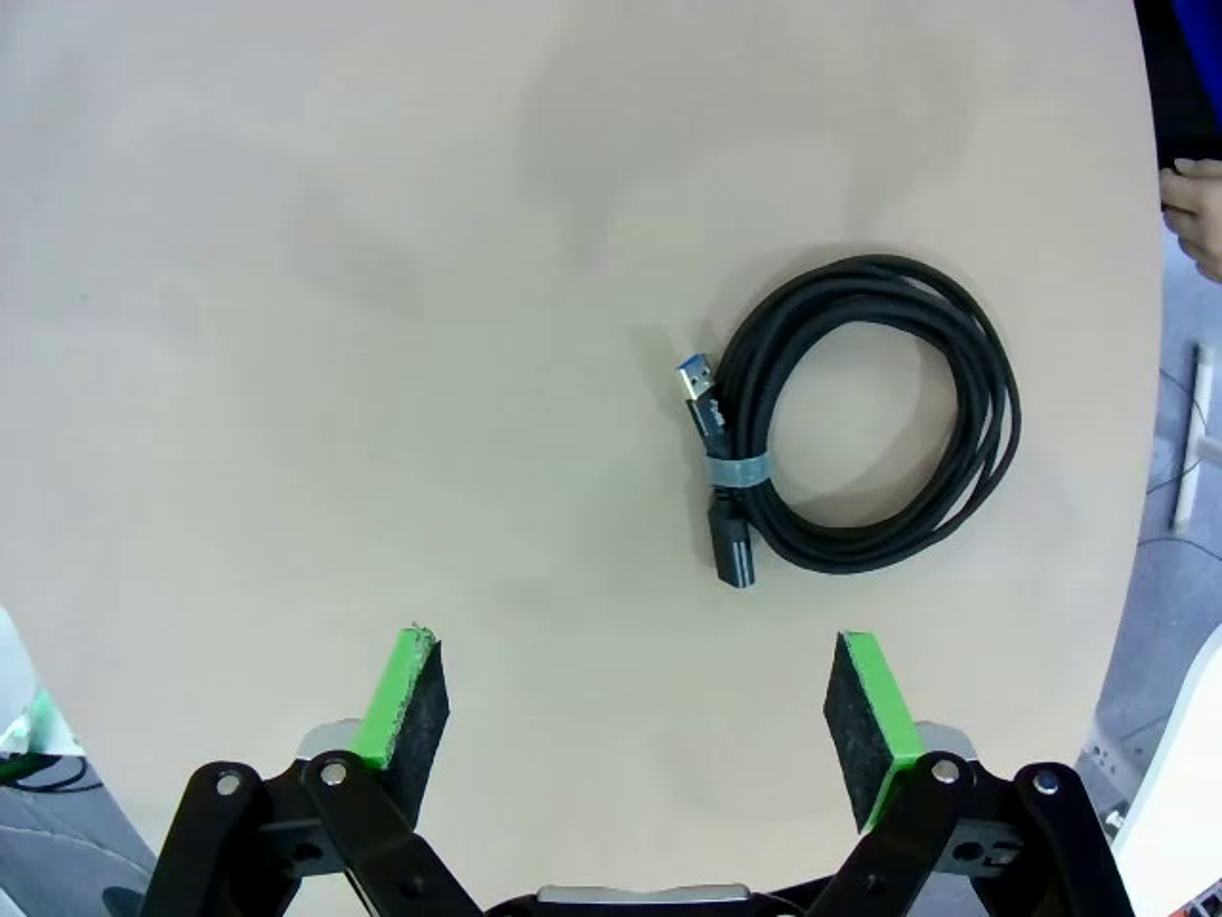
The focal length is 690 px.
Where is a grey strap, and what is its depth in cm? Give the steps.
Position in the image: (728, 472)
Endpoints: (708, 474), (771, 468)
Span in the image = √((771 − 708)² + (474 − 468)²) = 63 px
Actual span ≈ 2.3 cm
Depth = focal length × actual span / span in the image = 690 × 2.3 / 63 = 25.2 cm
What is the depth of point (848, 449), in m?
0.265
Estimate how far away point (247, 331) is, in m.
0.225
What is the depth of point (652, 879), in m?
0.346
